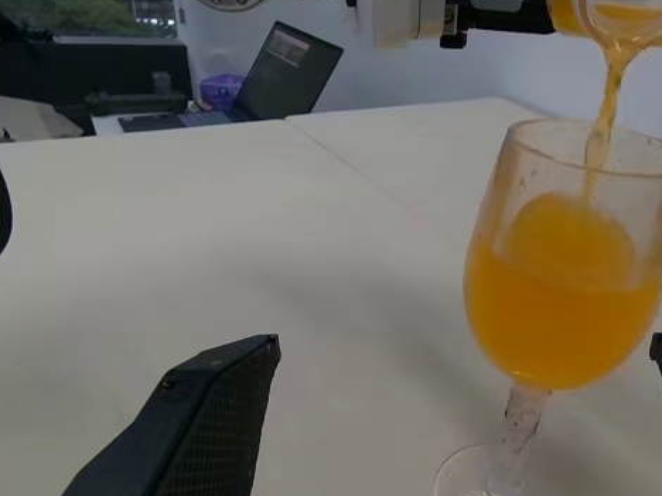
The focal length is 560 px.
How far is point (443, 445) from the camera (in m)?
0.288
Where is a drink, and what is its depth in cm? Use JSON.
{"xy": [560, 301], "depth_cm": 17.3}
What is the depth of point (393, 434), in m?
0.291
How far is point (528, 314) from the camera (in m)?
0.179
